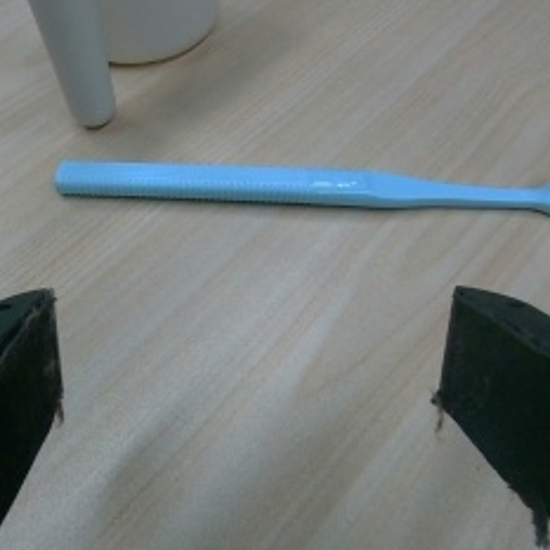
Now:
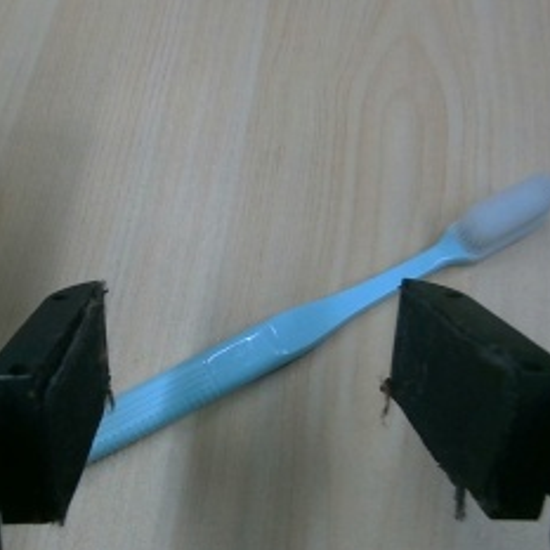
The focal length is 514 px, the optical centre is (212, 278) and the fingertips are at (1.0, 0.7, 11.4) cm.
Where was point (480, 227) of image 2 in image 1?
out of view
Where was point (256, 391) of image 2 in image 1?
[336, 216]
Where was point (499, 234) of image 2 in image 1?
out of view
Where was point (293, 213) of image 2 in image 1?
[428, 133]
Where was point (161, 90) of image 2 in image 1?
[369, 35]
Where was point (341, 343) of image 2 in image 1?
[419, 217]
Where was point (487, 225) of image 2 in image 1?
out of view
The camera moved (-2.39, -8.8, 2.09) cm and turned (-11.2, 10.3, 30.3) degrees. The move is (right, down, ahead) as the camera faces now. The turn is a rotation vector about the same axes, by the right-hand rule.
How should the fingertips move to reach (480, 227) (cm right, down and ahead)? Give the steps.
Same point in image 1: out of view, so can't triangulate
Depth ≈ 13.3 cm
Right of the camera = (x - centre x) * depth / focal length = (480 - 212) * 13.3 / 514 = 6.9 cm
Down from the camera = (y - centre y) * depth / focal length = (227 - 278) * 13.3 / 514 = -1.3 cm
From the fingertips = (right, down, depth) - fingertips = (6.9, -1.3, 13.3) - (1.0, 0.7, 11.4) = (5.9, -2.0, 1.9) cm
Between the fingers? no
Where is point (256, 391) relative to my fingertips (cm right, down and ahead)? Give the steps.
Same point in image 1: (336, 216)
Lens distortion: small
Corrected for the turn = (336, 216) rotated by (11.2, -10.3, -30.3) degrees = (173, 84)
Parallax in y = 84 - 391 = -307 px
Pixels from centre = 84 - 278 = -194 px
Depth = (focal length * move down - pixels from centre * move ahead) / parallax = (514 * (-8.8) - (-194) * 2.09) / (-307) = (-4523.2 - (-405.46)) / (-307) = -4117.74 / (-307) = 13.4 cm
Right of the camera = (x - centre x) * depth / focal length = (256 - 212) * 13.4 / 514 = 1.1 cm
Down from the camera = (y - centre y) * depth / focal length = (391 - 278) * 13.4 / 514 = 2.9 cm
From the fingertips = (right, down, depth) - fingertips = (1.1, 2.9, 13.4) - (1.0, 0.7, 11.4) = (0.1, 2.2, 2.0) cm
Between the fingers? no
